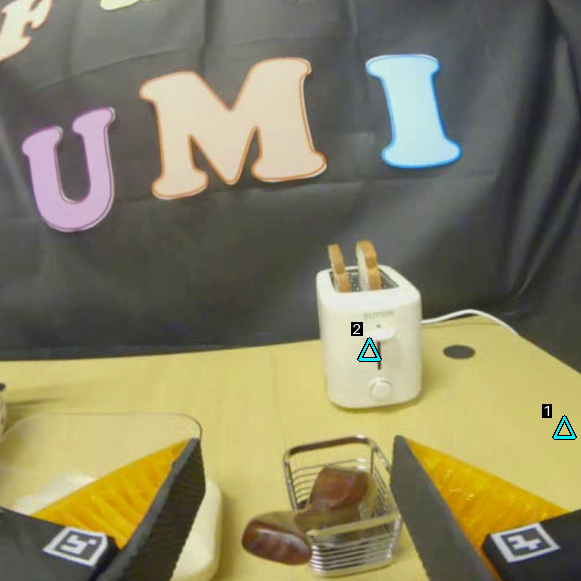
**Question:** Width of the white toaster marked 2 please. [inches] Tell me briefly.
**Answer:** Maybe 4.9 inches.

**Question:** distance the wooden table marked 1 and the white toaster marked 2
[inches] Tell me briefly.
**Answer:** Straight line: 11.3 inches.

